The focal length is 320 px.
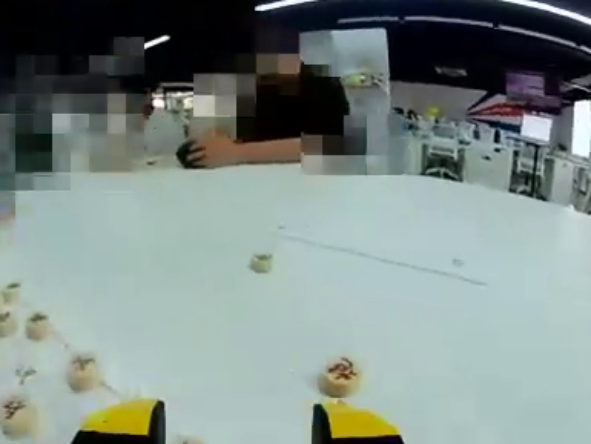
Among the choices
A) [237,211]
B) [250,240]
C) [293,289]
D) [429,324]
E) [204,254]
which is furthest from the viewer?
[237,211]

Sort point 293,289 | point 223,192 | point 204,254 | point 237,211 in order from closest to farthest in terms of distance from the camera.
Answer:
point 293,289
point 204,254
point 237,211
point 223,192

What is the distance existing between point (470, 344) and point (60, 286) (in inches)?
15.27

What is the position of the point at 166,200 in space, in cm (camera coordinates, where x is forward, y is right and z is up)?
(59.3, -24.8, 4.5)

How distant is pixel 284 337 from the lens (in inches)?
8.74

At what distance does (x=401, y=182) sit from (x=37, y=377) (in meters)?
0.777

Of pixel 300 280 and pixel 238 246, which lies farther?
pixel 238 246

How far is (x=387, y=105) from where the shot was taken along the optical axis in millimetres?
3684

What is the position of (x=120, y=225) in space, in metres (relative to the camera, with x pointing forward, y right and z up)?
(0.462, -0.277, -0.001)

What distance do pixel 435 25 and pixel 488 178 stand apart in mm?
3104

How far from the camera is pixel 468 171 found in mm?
2637

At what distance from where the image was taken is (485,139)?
425.2 centimetres

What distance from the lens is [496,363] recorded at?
0.187 metres

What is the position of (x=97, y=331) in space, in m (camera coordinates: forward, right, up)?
(0.211, -0.155, -0.086)

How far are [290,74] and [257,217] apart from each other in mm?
794

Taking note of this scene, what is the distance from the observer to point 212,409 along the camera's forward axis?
0.155 metres

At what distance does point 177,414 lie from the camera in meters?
0.148

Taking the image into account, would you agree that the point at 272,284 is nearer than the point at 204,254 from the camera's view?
Yes

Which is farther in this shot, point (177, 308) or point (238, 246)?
point (238, 246)

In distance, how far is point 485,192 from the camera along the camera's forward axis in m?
0.711

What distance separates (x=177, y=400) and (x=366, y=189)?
0.586m

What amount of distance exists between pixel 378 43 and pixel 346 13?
42.08 inches

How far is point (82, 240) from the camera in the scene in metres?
0.396
